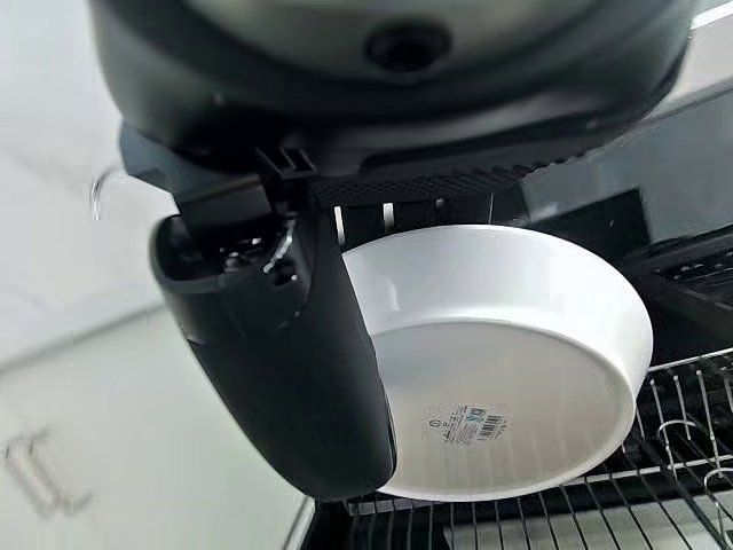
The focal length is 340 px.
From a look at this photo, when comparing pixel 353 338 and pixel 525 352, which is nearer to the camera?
pixel 353 338

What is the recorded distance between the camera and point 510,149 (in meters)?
0.053

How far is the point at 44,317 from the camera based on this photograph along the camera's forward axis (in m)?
0.400

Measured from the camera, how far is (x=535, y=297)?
0.112 metres

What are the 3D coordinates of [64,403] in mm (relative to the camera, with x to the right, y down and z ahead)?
(-396, 153, 444)

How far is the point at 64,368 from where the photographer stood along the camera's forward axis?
0.425 m

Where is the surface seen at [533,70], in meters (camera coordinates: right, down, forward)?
(0.020, -0.026, 0.041)

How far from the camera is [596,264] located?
4.80 inches

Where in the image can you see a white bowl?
(503, 354)

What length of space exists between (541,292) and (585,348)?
0.98 inches

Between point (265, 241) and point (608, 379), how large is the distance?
0.430 ft

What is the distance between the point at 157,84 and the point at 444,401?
0.445ft

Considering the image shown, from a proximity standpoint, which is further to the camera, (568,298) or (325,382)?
(568,298)

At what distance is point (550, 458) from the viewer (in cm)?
16.6

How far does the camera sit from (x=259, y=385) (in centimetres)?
6.0

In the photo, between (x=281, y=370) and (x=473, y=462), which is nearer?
(x=281, y=370)

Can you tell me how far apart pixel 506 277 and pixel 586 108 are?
2.84 inches

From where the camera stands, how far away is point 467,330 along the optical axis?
11.4cm
